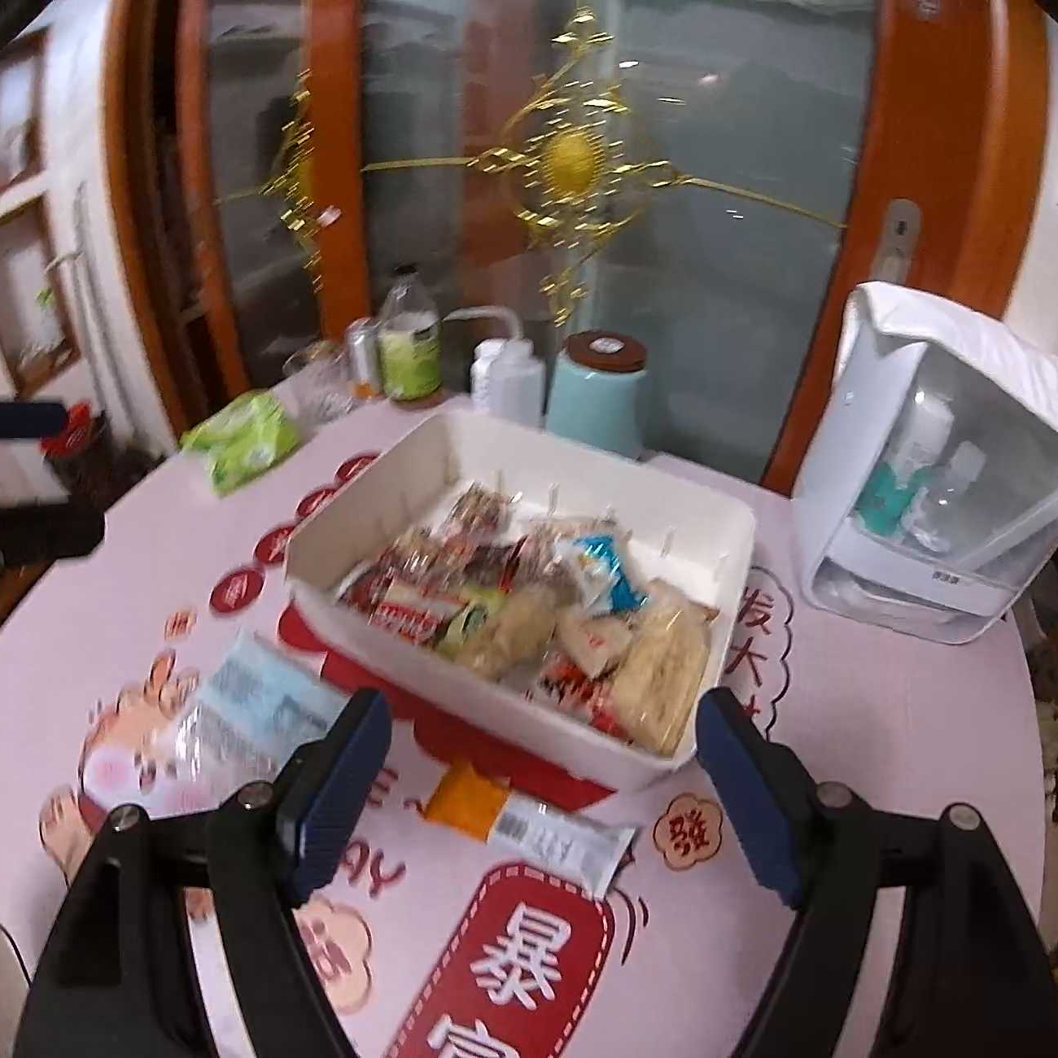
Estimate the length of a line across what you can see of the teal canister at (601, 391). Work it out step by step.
Actual size ≈ 9.5 cm
Opposite edges: (552, 384), (642, 398)
Size in the image = sqrt((642 - 552)^2 + (398 - 384)^2) = 91 px
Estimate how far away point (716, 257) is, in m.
0.435
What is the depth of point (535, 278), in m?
0.535
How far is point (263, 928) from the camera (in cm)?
4.6
